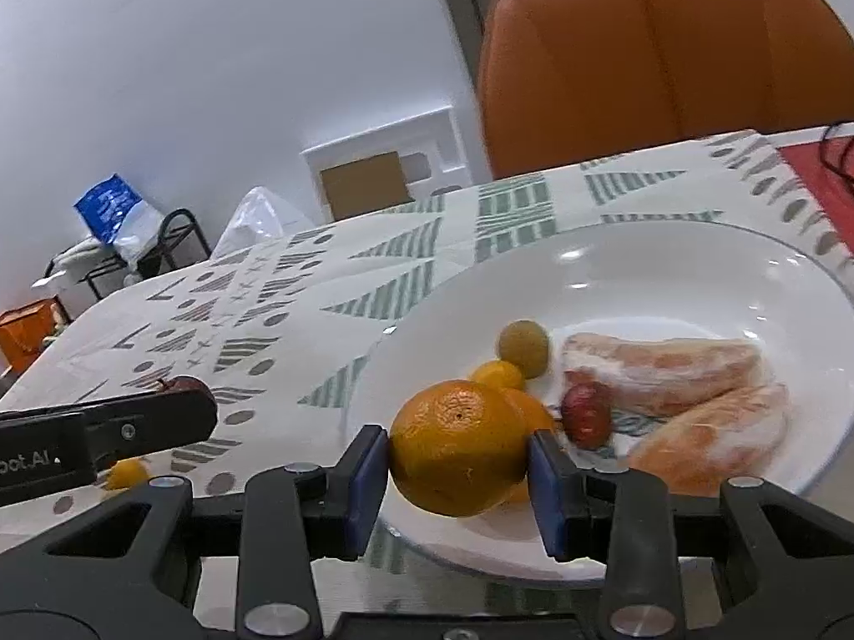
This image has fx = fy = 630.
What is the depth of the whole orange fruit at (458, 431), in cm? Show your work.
Physical size ≈ 2.9 cm
Edges: (458, 380), (458, 516)
Size in pixels = 516 - 380 = 136 px
Distance = focal length · physical size / size in pixels = 630 · 2.9 / 136 = 13.4 cm
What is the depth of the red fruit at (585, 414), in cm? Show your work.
Physical size ≈ 2.5 cm
Edges: (584, 382), (587, 449)
Size in pixels = √((587 - 584)² + (449 - 382)²) = 67 px
Distance = focal length · physical size / size in pixels = 630 · 2.5 / 67 = 23.5 cm
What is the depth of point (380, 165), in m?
1.736
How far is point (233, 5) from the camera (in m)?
1.572
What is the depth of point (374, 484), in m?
0.109
